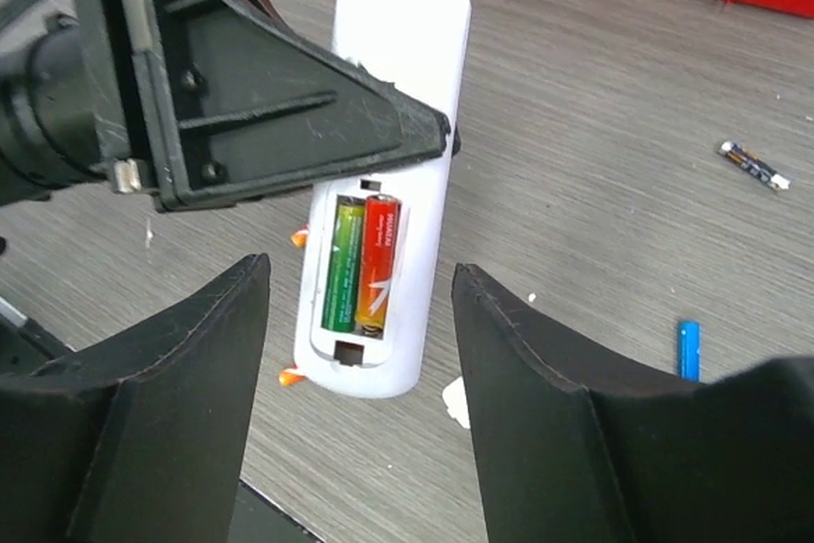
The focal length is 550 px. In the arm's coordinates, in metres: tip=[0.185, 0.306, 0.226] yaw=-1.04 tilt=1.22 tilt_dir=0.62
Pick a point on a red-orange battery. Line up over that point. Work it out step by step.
Red-orange battery: pixel (381, 208)
Spot straight below the gripper: (379, 290)
Error right in the image ≈ 0.003 m
Error up in the image ≈ 0.024 m
Image right, in the arm's axes = (cos(yaw), sin(yaw)) = (cos(-1.04), sin(-1.04)) = (0.506, -0.862)
Image up, in the arm's axes = (-sin(yaw), cos(yaw)) = (0.862, 0.506)
Move = error right × image right + error up × image up = 0.003 × (0.506, -0.862) + 0.024 × (0.862, 0.506) = (0.022, 0.010) m
Goal = tip + move = (0.185, 0.306) + (0.022, 0.010) = (0.207, 0.316) m
Length of the move = √(0.022² + 0.010²) = 0.024 m
Lined up before moving (within 0.02 m)? 0.024 ≥ 0.02, so no
